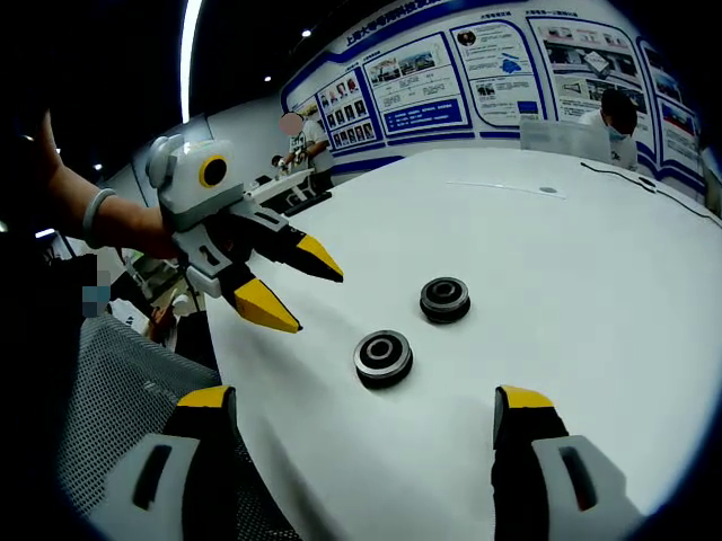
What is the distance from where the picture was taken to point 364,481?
10.4cm

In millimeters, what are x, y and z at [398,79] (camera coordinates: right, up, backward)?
(343, 2065, -1820)

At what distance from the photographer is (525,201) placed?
1.122 feet

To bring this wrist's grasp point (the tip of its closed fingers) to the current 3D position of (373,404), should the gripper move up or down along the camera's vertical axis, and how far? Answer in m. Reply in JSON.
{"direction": "down", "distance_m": 0.025}

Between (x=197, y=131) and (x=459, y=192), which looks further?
(x=197, y=131)

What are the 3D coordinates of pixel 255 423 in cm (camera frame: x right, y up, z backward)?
(-8.9, -11.7, -15.3)

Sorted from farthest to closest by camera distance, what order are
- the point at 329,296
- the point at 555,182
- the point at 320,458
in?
the point at 555,182 > the point at 329,296 > the point at 320,458

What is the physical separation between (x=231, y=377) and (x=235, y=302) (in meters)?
0.111

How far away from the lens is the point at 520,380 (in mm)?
126

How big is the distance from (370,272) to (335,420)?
0.594 feet

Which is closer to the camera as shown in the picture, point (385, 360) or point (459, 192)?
point (385, 360)

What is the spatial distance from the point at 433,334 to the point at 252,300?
0.456 ft

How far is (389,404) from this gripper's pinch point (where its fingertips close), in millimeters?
34

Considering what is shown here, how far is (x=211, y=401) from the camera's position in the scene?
0.077 m

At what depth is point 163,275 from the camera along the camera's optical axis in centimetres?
236.0

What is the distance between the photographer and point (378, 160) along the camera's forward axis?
279.2 cm

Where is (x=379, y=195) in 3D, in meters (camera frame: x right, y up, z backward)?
(0.034, 0.204, -0.563)

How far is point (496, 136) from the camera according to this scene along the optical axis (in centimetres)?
160.4

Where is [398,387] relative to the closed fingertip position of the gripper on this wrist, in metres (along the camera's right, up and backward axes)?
(0.019, -0.015, -0.030)

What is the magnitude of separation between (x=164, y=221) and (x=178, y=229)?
0.025 meters

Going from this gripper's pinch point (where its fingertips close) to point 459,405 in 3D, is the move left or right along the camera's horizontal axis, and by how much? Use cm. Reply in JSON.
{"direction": "right", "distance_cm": 5.6}

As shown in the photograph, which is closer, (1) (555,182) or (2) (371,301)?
(2) (371,301)

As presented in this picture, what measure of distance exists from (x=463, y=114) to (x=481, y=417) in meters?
2.380

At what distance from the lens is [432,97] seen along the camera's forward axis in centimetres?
175.3

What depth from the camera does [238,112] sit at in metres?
3.011

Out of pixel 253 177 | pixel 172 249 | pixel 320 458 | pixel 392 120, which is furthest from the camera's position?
pixel 253 177

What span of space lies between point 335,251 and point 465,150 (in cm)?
90.8
